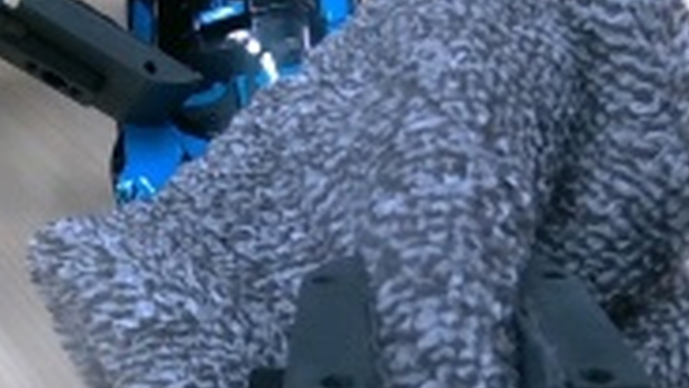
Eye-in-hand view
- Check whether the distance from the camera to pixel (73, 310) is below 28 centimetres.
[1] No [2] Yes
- [2] Yes
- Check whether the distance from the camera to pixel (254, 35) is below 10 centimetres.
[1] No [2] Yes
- [1] No
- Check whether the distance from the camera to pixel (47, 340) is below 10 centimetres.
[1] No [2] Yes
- [1] No
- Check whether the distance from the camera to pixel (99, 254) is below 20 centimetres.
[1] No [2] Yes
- [2] Yes
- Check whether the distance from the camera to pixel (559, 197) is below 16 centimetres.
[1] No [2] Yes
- [2] Yes
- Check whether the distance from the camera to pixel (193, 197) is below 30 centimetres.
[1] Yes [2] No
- [1] Yes
